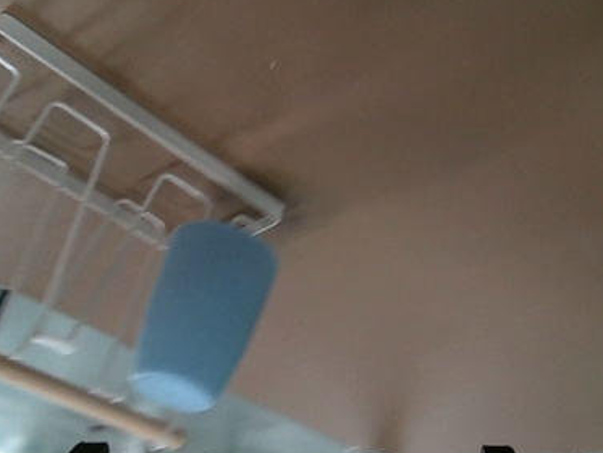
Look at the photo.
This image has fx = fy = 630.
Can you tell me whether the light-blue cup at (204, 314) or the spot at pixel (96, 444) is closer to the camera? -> spot at pixel (96, 444)
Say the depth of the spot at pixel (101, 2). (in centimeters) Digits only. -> 35.0
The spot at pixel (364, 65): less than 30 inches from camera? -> yep
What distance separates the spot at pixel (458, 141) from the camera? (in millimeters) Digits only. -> 376
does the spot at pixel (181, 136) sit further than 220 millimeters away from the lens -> yep
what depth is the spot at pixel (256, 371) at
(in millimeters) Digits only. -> 816
